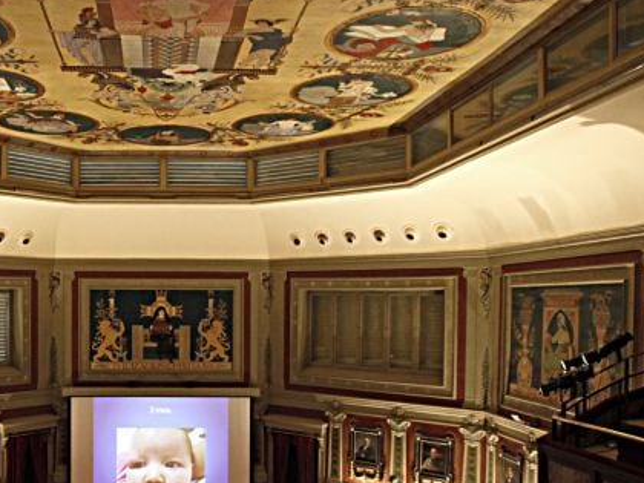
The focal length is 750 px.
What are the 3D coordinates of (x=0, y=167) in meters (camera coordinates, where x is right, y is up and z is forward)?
(-5.97, 1.42, 13.30)

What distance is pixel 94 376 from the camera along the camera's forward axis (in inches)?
632

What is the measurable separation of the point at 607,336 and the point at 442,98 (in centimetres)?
419

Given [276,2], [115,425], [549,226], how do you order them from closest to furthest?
[276,2] → [549,226] → [115,425]

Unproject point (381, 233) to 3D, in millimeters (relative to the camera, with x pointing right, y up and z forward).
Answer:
(1070, 118, 15588)

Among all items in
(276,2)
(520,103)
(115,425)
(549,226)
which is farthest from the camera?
(115,425)

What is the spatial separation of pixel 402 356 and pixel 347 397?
4.65 ft

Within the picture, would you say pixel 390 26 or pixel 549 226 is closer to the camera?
pixel 390 26

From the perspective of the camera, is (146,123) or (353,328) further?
(353,328)

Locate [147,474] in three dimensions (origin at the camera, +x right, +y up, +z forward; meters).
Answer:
(-3.75, -5.09, 15.68)

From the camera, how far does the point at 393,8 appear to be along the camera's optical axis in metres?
8.61

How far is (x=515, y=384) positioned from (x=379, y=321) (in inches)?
135

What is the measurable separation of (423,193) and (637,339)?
436 cm

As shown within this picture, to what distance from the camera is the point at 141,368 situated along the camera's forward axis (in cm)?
1637

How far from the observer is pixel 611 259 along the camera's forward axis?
38.4 ft

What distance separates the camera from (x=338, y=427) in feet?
52.8

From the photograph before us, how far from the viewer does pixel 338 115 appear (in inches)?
516

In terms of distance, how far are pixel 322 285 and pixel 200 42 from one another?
849 centimetres

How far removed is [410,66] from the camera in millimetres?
10626

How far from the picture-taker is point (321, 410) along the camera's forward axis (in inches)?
641

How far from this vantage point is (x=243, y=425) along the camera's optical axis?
16320 mm

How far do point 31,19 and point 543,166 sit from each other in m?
7.05
